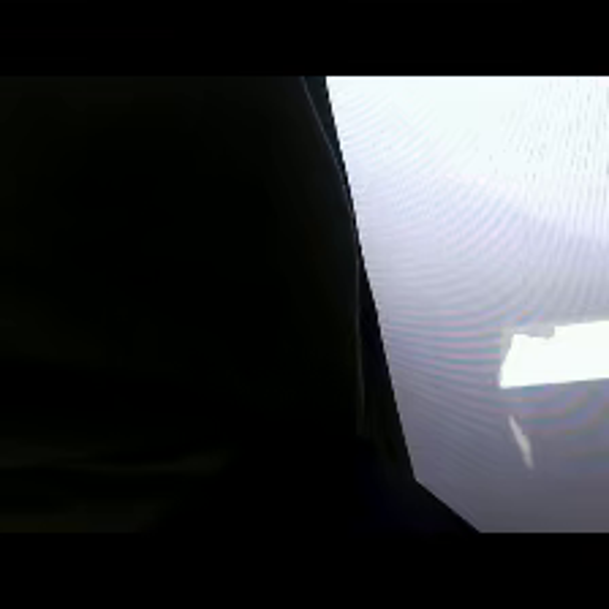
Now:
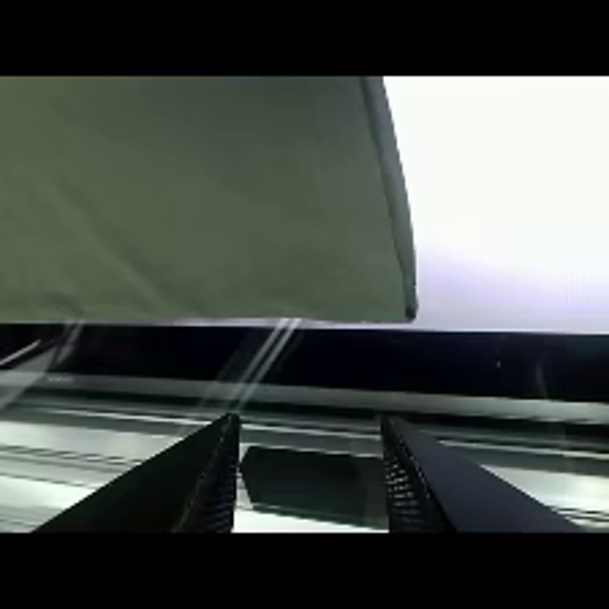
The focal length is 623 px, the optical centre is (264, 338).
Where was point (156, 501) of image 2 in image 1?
on the gripper
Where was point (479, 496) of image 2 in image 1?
on the gripper
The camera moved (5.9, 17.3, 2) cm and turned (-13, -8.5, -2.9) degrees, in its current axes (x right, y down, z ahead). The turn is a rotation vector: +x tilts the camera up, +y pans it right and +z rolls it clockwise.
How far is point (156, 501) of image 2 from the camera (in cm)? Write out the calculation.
Match in image 1: it moves with the camera, so can't triangulate
Depth by eye ~ 11.2 cm
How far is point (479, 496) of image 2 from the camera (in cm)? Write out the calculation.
Match in image 1: it moves with the camera, so can't triangulate
Depth by eye ~ 11.4 cm
